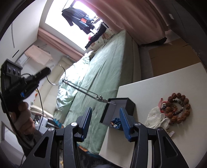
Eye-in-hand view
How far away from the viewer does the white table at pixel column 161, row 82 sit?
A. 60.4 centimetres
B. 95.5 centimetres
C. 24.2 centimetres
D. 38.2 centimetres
C
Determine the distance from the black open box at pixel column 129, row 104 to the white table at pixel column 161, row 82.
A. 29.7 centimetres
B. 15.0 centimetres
B
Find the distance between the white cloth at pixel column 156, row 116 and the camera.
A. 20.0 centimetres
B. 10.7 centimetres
A
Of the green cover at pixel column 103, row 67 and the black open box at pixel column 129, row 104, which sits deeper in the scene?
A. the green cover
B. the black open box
A
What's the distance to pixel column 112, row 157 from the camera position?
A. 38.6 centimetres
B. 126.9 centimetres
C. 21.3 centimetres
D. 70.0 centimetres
C
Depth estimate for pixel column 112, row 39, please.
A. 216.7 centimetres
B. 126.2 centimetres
B
